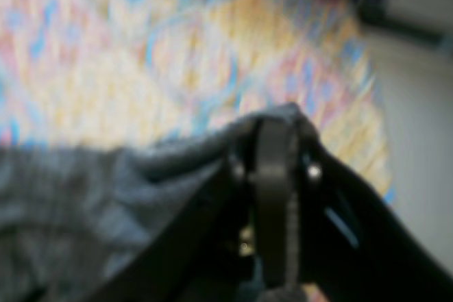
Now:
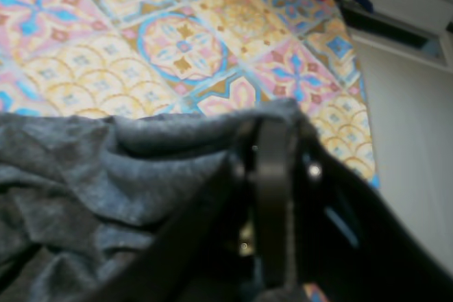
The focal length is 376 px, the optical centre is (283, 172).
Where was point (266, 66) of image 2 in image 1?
[277, 74]
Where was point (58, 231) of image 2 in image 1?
[67, 269]
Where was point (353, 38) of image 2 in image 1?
[368, 39]
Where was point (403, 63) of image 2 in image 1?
[421, 64]
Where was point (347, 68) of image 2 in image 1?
[362, 73]
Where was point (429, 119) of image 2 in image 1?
[447, 124]
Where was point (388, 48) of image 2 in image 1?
[405, 48]
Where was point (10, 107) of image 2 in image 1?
[18, 130]
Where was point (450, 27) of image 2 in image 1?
out of view
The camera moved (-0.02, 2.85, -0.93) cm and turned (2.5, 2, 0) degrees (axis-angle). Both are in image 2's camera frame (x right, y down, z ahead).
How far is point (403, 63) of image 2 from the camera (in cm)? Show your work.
In image 1: (421, 64)
Lens distortion: small
With the camera's turn undone = (421, 64) rotated by (-2.5, -2, 0) degrees = (405, 83)
Parallax in y = 83 - 63 = 20 px
Pixels from centre = 83 - 172 = -89 px
Depth = (focal length * move down - pixels from centre * move ahead) / parallax = (376 * 2.85 - (-89) * (-0.93)) / 20 = (1071.6 - 82.77) / 20 = 988.83 / 20 = 49.4 cm
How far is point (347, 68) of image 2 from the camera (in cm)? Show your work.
In image 1: (362, 73)
Lens distortion: small
With the camera's turn undone = (362, 73) rotated by (-2.5, -2, 0) degrees = (348, 91)
Parallax in y = 91 - 68 = 23 px
Pixels from centre = 91 - 172 = -81 px
Depth = (focal length * move down - pixels from centre * move ahead) / parallax = (376 * 2.85 - (-81) * (-0.93)) / 23 = (1071.6 - 75.33) / 23 = 996.27 / 23 = 43.3 cm
